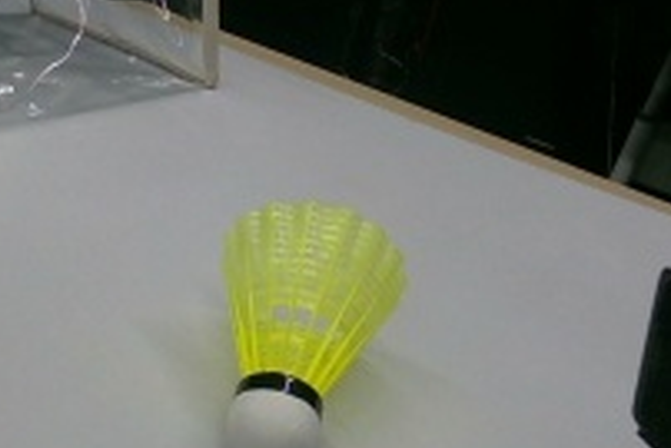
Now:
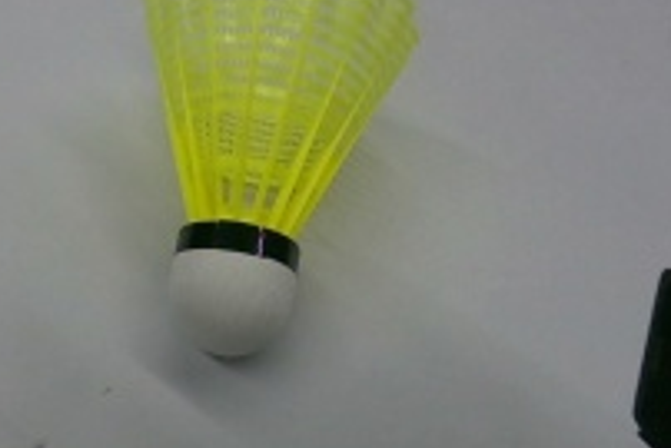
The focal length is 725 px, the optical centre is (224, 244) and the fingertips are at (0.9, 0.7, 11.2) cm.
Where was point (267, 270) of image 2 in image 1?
[302, 407]
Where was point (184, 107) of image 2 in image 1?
[248, 303]
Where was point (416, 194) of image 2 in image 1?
[409, 401]
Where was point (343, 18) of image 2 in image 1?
[357, 255]
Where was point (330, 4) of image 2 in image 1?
[348, 246]
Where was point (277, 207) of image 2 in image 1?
[310, 368]
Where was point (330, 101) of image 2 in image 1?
[347, 306]
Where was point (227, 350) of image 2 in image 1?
out of view
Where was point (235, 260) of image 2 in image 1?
[279, 397]
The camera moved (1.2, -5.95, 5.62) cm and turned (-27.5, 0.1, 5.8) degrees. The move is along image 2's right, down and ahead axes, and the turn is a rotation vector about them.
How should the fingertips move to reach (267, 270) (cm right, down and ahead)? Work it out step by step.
Same point in image 1: (302, 407)
Lens distortion: small
With the camera's turn undone = (302, 407) rotated by (27.5, -0.1, -5.8) degrees = (300, 44)
Parallax in y = 44 - 270 = -226 px
Pixels from centre = 44 - 244 = -200 px
Depth = (focal length * move down - pixels from centre * move ahead) / parallax = (725 * (-5.95) - (-200) * 5.62) / (-226) = (-4313.75 - (-1124)) / (-226) = -3189.75 / (-226) = 14.1 cm
Right of the camera = (x - centre x) * depth / focal length = (267 - 224) * 14.1 / 725 = 0.8 cm
Down from the camera = (y - centre y) * depth / focal length = (270 - 244) * 14.1 / 725 = 0.5 cm
From the fingertips = (right, down, depth) - fingertips = (0.8, 0.5, 14.1) - (0.9, 0.7, 11.2) = (-0.1, -0.2, 2.9) cm
Between the fingers? no
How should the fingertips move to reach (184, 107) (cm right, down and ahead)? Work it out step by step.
Same point in image 1: (248, 303)
Lens distortion: small
With the camera's turn undone = (248, 303) rotated by (27.5, -0.1, -5.8) degrees = (236, -64)
Parallax in y = -64 - 107 = -171 px
Pixels from centre = -64 - 244 = -308 px
Depth = (focal length * move down - pixels from centre * move ahead) / parallax = (725 * (-5.95) - (-308) * 5.62) / (-171) = (-4313.75 - (-1730.96)) / (-171) = -2582.79 / (-171) = 15.1 cm
Right of the camera = (x - centre x) * depth / focal length = (184 - 224) * 15.1 / 725 = -0.8 cm
Down from the camera = (y - centre y) * depth / focal length = (107 - 244) * 15.1 / 725 = -2.9 cm
From the fingertips = (right, down, depth) - fingertips = (-0.8, -2.9, 15.1) - (0.9, 0.7, 11.2) = (-1.7, -3.6, 3.9) cm
Between the fingers? no
